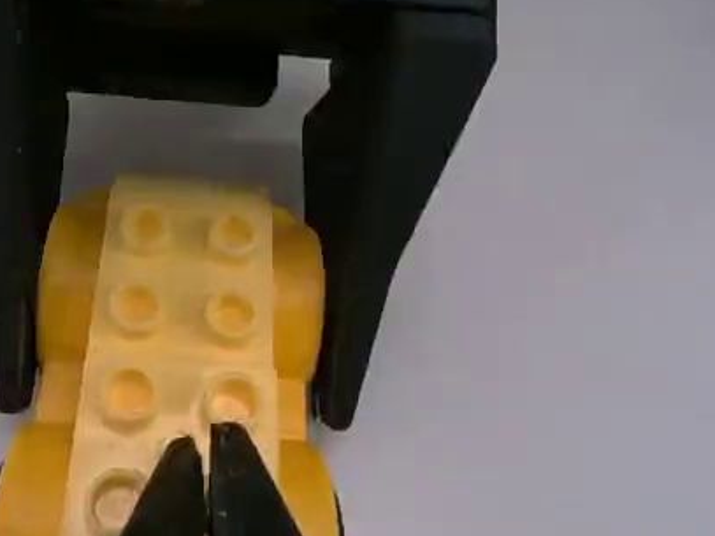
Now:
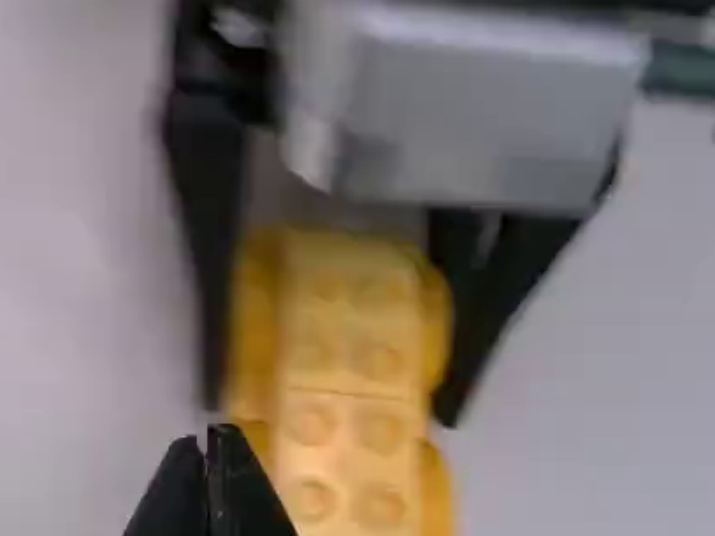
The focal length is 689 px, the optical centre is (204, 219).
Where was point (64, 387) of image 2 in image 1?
out of view
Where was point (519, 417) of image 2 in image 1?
[414, 448]
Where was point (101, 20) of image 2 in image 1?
out of view
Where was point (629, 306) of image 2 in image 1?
[539, 314]
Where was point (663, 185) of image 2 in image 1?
[564, 185]
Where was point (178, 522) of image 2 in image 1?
on the gripper
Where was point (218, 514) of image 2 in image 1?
on the gripper
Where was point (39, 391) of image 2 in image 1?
out of view
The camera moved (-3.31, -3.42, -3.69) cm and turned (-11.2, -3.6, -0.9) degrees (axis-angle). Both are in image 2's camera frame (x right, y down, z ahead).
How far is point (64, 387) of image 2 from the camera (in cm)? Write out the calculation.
In image 1: out of view, so can't triangulate
Depth by eye ~ 18.9 cm
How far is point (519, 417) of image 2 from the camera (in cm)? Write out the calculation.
In image 1: (414, 448)
Lens distortion: small
Corrected for the turn = (414, 448) rotated by (11.2, 3.6, 0.9) degrees = (449, 312)
Parallax in y = 312 - 417 = -105 px
Pixels from centre = 312 - 219 = 93 px
Depth = (focal length * move down - pixels from centre * move ahead) / parallax = (689 * (-3.42) - 93 * (-3.69)) / (-105) = (-2356.38 - (-343.17)) / (-105) = -2013.21 / (-105) = 19.2 cm
